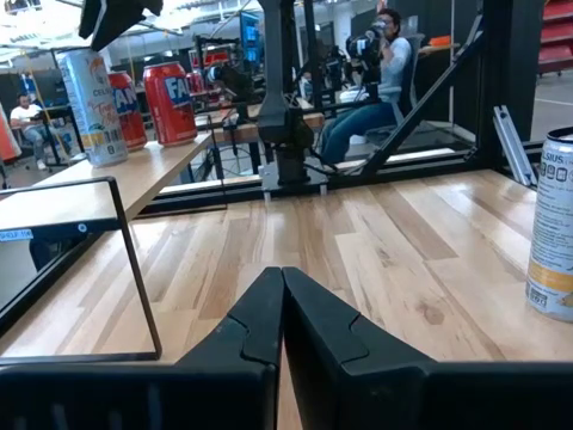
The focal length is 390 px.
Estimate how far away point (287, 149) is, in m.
0.730
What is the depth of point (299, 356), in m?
0.084
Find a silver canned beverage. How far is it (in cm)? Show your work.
Position in the image: (80, 61)
Endpoints: (73, 112), (112, 101)
Apparent size = √((112 − 73)² + (112 − 101)²) = 41 px
Actual size ≈ 5.3 cm
Distance from the camera = focal length × actual size ÷ apparent size = 390 × 5.3 ÷ 41 = 50.4 cm
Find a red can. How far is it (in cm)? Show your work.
Position in the image: (167, 91)
Endpoints: (150, 108), (189, 100)
Apparent size = √((189 − 150)² + (108 − 100)²) = 40 px
Actual size ≈ 6.2 cm
Distance from the camera = focal length × actual size ÷ apparent size = 390 × 6.2 ÷ 40 = 60.5 cm
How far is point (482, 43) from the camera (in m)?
0.645
